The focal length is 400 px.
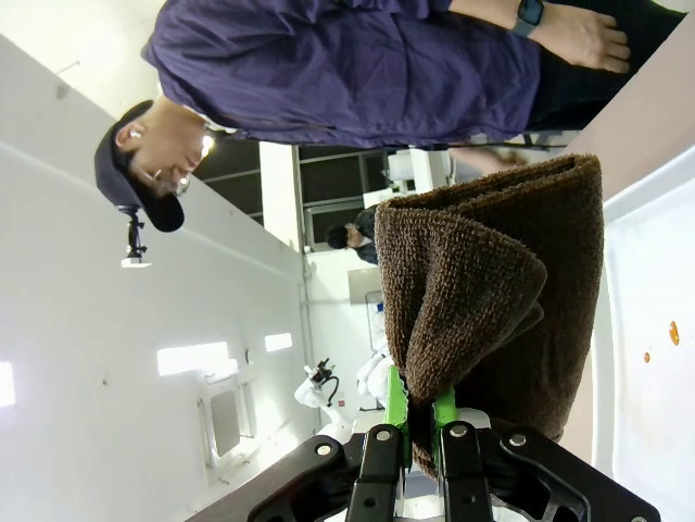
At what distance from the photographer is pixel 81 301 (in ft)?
5.552

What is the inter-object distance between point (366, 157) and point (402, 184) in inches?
64.90

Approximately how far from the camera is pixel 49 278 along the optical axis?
4.859ft

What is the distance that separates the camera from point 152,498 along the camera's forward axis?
6.163ft

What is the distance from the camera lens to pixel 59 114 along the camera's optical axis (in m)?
1.571

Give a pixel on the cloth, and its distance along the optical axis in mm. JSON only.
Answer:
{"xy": [489, 283], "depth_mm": 96}

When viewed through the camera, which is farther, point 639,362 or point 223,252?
point 223,252

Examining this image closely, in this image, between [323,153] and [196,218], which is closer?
[196,218]

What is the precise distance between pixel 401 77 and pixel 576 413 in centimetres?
54.5

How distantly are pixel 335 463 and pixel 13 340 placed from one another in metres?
1.764

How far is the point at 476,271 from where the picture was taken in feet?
0.315

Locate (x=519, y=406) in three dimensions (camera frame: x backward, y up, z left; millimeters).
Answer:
(-123, -46, -61)

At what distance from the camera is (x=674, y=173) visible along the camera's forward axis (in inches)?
9.38

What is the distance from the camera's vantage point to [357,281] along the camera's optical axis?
638.5cm

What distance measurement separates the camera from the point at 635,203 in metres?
0.313

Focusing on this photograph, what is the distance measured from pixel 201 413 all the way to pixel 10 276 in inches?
70.86

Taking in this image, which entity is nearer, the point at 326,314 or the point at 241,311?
the point at 241,311

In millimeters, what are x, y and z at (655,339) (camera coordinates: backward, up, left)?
(-303, -66, -311)
